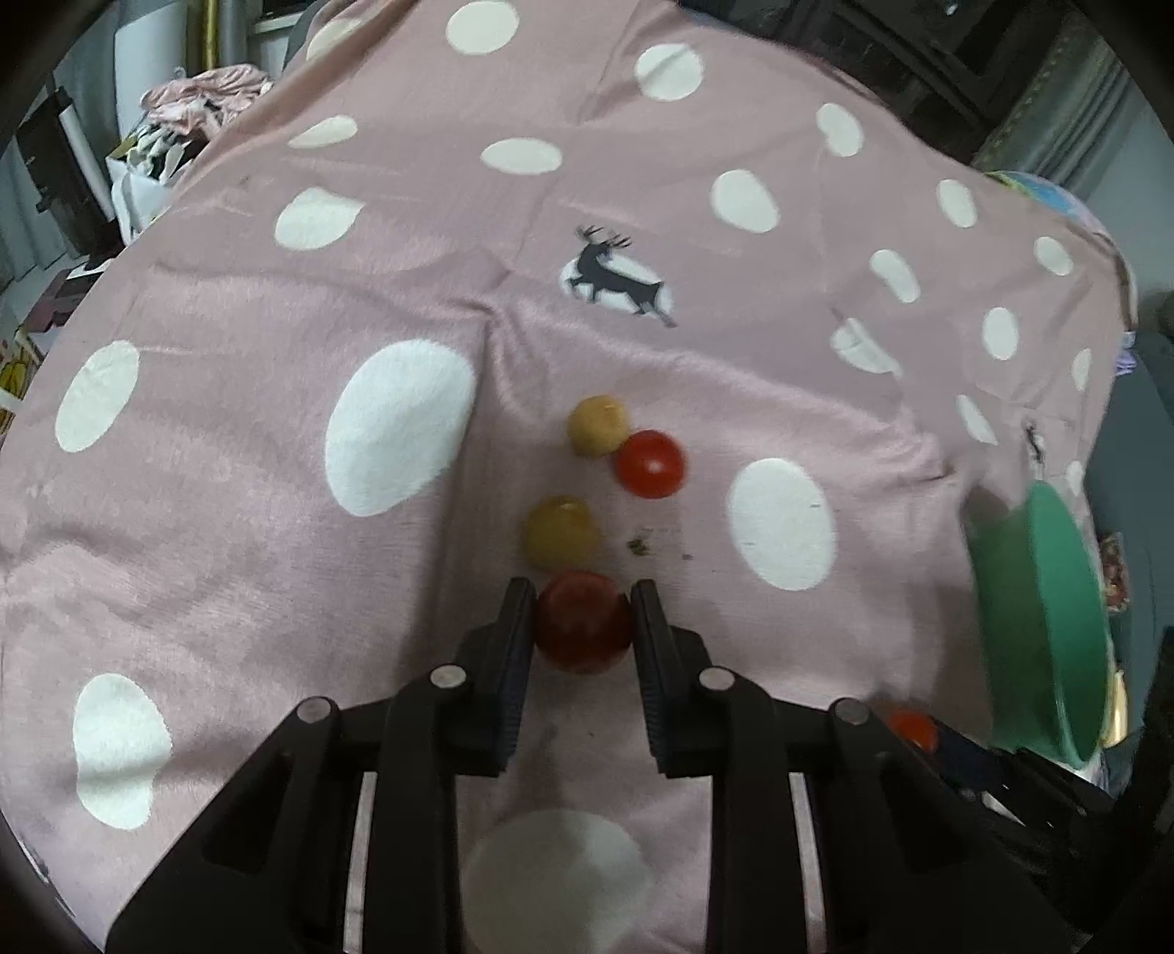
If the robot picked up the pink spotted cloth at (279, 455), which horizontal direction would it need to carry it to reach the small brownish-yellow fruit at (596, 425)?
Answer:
right
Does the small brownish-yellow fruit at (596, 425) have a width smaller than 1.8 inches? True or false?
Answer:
true
